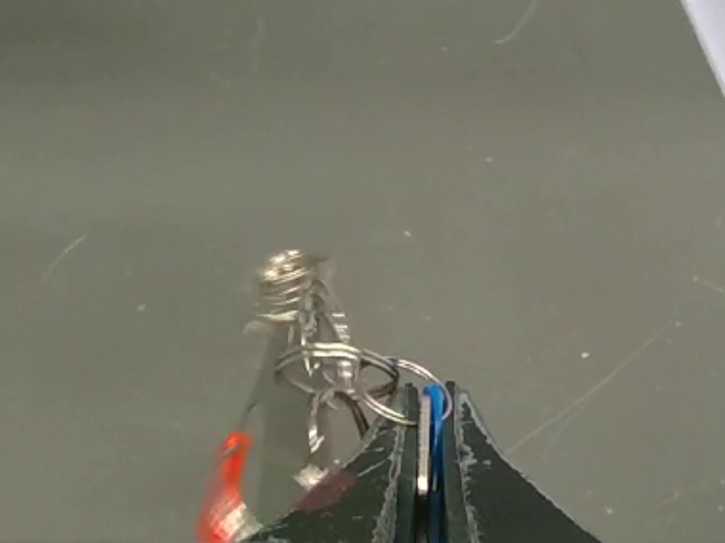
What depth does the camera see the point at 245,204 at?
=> 49.1 cm.
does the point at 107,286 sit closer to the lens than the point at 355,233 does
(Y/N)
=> Y.
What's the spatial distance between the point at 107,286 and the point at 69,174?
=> 7.3 cm.
